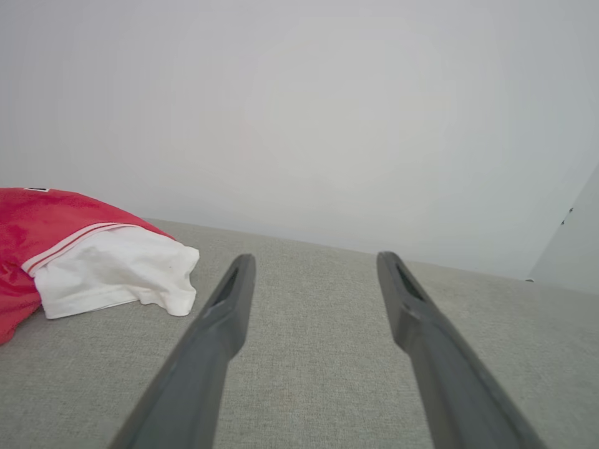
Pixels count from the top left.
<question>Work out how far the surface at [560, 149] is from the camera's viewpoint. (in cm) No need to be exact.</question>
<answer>The depth is 63 centimeters.</answer>
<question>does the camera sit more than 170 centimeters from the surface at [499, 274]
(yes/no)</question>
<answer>no</answer>
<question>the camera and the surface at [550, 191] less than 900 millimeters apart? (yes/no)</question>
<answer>yes</answer>
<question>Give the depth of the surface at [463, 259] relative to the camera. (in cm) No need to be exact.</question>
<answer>I'd estimate 73 centimeters.</answer>
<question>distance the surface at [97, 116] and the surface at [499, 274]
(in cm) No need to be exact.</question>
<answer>About 94 centimeters apart.</answer>
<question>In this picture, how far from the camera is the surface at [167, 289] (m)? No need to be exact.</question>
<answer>The camera is 0.30 meters from the surface at [167, 289].</answer>
